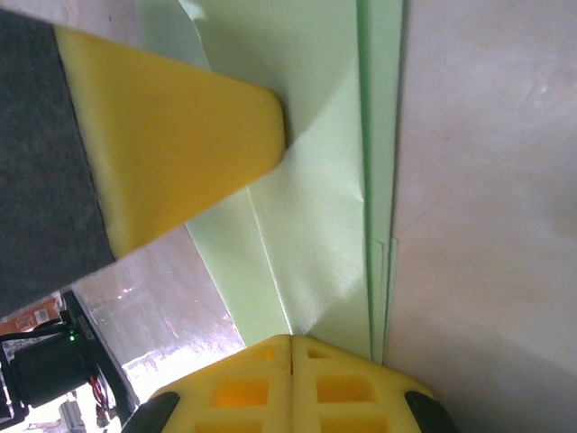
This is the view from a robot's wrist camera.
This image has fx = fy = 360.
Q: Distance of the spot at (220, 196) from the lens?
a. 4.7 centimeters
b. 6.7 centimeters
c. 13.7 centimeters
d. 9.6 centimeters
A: b.
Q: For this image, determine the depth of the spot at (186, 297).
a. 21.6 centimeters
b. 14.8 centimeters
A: b.
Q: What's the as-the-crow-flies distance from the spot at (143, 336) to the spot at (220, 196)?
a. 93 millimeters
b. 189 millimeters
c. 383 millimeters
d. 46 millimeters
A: b.
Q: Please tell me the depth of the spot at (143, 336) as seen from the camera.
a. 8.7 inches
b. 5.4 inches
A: a.
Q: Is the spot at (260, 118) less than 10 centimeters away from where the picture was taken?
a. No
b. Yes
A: b.
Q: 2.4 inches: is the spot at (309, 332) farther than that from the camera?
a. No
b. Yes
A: b.
